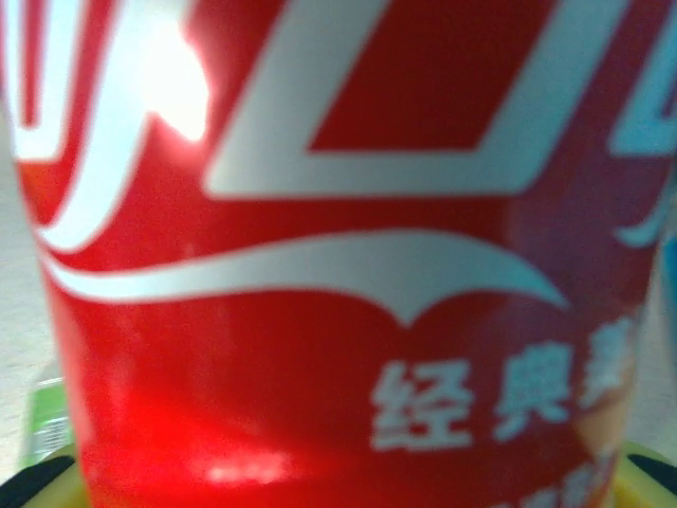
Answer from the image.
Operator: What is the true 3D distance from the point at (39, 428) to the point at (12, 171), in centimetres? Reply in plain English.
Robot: The estimated distance from the point at (12, 171) to the point at (39, 428) is 44.7 cm.
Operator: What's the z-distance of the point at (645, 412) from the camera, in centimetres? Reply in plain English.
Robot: In this image, the depth of the point at (645, 412) is roughly 47.3 cm.
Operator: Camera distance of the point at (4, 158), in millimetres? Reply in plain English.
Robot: Relative to the camera, the point at (4, 158) sits at a depth of 643 mm.
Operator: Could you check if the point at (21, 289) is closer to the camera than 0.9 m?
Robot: yes
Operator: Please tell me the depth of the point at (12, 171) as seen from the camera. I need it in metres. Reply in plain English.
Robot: From the lens, the point at (12, 171) is about 0.628 m away.
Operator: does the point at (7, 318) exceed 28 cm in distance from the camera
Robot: yes
